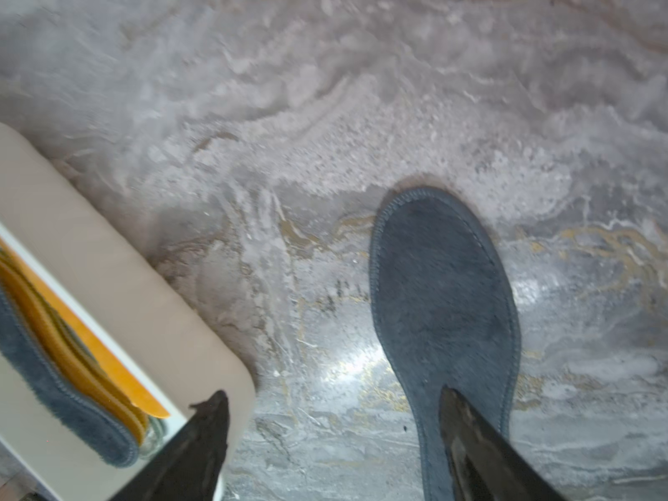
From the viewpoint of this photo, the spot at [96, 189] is 24.2cm away.
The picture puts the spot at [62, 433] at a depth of 32.0cm.
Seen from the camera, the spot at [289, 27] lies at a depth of 15.7cm.
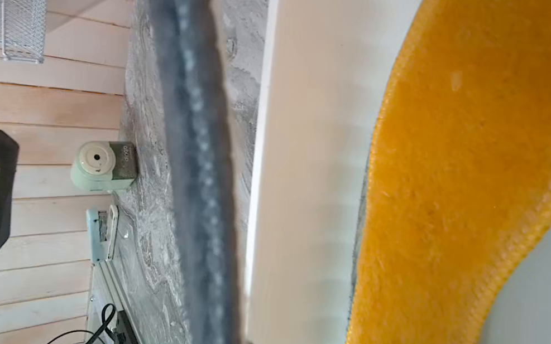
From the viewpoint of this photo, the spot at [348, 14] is 20.7cm away.
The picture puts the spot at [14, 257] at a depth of 67.5cm.
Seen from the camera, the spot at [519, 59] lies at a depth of 14.4cm.
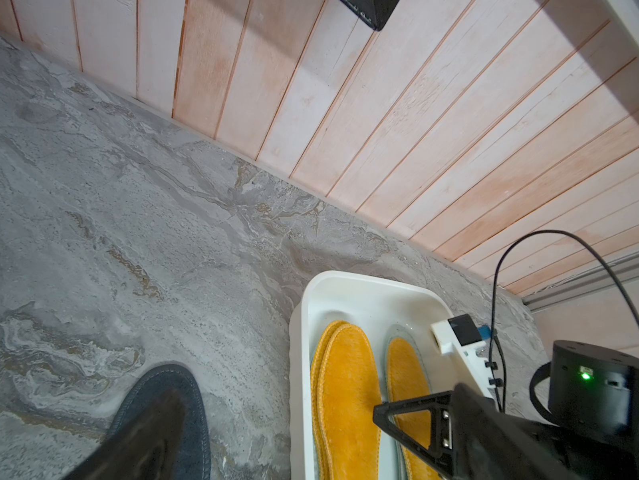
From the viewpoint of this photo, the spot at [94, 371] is 22.1cm away.
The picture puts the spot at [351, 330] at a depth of 32.2cm.
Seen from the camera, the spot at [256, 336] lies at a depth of 30.1cm.
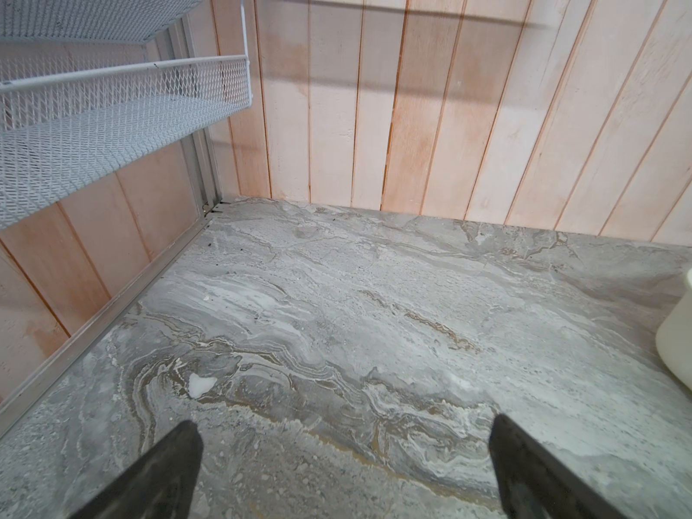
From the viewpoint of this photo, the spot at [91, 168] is 17.0cm away.
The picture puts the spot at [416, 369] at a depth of 23.6cm.
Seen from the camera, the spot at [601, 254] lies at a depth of 38.0cm.
